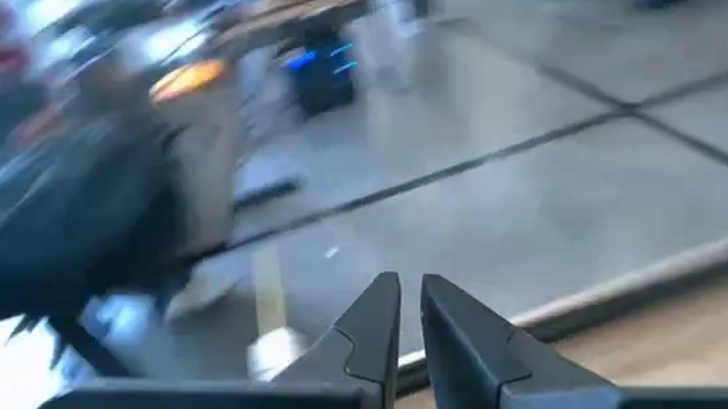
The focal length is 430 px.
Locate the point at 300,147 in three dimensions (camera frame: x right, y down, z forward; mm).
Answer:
(-406, -362, 2789)

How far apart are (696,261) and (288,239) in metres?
1.743

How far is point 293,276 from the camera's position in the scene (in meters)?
1.818

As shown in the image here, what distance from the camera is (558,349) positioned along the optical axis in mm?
414

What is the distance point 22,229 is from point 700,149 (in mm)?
2303

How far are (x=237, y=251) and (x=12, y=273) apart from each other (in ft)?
4.377

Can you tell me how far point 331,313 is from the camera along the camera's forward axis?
5.246 feet

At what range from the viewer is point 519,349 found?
2.59 inches

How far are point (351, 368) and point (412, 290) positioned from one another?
156.9 centimetres

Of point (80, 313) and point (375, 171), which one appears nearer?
point (80, 313)

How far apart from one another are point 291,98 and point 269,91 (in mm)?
185

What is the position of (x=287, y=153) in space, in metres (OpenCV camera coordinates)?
(-0.491, -0.328, 2.785)

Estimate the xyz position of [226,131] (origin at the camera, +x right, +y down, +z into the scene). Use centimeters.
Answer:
(-36.4, -19.3, 115.5)

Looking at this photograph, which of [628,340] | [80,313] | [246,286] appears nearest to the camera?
[628,340]

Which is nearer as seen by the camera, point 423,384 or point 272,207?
point 423,384

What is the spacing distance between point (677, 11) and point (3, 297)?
390.9 cm

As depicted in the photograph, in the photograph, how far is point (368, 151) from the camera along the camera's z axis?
2528 millimetres

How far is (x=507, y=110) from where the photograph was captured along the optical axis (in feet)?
8.230

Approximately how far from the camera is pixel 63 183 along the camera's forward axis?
755 mm

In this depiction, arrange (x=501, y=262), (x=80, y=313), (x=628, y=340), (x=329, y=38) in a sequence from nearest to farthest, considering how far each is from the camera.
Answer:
1. (x=628, y=340)
2. (x=80, y=313)
3. (x=501, y=262)
4. (x=329, y=38)

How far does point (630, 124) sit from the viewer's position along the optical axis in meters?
2.092

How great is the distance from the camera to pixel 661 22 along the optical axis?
115.79 inches

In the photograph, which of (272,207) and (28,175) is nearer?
(28,175)
